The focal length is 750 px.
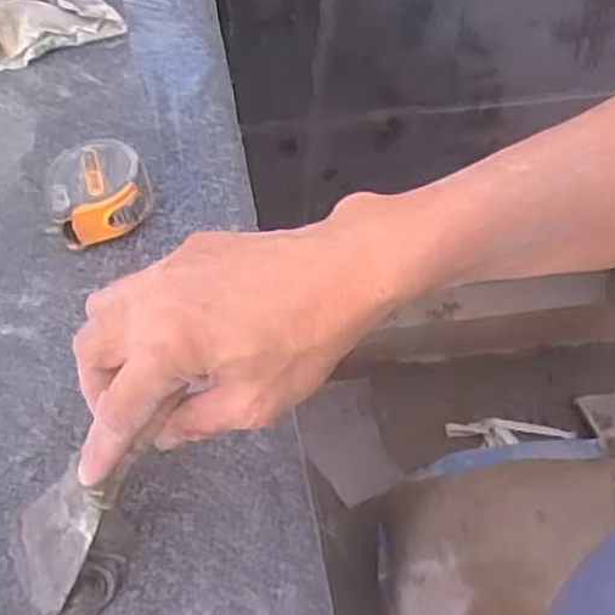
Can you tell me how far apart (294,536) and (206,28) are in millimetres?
475

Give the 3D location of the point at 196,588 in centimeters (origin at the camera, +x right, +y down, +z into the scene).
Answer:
(-5.9, 15.0, 39.4)

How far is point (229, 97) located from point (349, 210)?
0.324 metres

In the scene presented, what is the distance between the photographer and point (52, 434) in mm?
441

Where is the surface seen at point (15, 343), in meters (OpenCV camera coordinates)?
(-0.191, 0.023, 0.478)

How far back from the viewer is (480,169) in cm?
34.2

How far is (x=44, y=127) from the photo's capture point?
1.959 ft

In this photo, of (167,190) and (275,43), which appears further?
(275,43)

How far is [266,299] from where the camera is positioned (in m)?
0.305

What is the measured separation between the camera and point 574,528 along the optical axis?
4.534ft

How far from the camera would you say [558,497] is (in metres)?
1.412

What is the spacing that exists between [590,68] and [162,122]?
36.37 inches

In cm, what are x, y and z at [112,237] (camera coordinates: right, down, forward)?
(-13.8, -4.9, 52.1)

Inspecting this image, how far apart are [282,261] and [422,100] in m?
1.019

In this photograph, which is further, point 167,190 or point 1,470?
point 167,190

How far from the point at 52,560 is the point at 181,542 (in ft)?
0.228

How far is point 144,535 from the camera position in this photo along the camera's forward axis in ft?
1.343

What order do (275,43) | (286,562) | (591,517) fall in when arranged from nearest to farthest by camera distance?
(286,562) < (275,43) < (591,517)

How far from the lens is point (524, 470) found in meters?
1.448

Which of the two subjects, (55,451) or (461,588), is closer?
(55,451)

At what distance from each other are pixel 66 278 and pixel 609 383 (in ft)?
5.986

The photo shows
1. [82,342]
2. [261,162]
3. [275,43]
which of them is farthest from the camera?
[261,162]

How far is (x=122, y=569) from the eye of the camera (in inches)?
15.55
